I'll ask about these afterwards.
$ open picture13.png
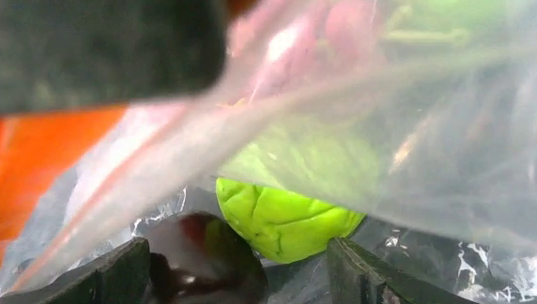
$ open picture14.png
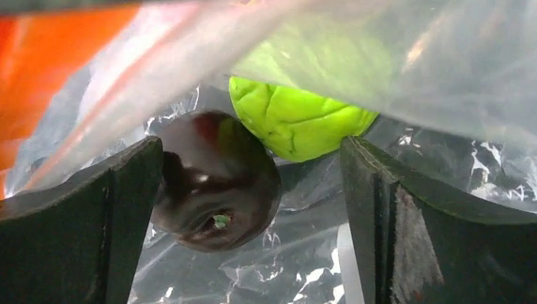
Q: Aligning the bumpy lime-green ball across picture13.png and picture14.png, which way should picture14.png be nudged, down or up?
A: down
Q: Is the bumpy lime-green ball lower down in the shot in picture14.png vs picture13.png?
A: no
